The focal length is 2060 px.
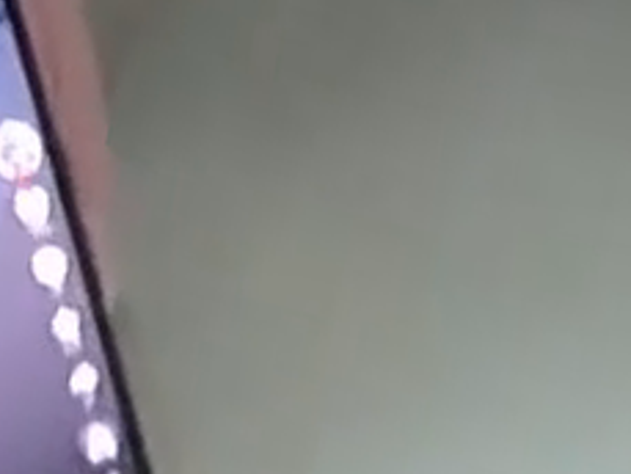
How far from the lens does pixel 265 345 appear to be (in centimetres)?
54.1

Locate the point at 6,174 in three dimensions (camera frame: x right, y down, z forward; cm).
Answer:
(-6.3, -1.3, 41.9)

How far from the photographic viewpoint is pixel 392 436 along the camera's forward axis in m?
0.49

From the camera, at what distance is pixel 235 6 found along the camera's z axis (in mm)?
709

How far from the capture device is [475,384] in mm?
514

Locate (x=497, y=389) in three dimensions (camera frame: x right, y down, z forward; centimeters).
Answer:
(4.5, 3.8, 51.0)

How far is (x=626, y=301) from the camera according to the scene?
0.54m

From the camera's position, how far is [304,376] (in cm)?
52.5

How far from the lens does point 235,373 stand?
20.96 inches

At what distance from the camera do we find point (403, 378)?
20.36 inches

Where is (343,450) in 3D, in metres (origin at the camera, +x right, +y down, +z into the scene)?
(0.007, 0.051, 0.491)

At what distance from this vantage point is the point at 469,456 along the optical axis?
0.49 metres
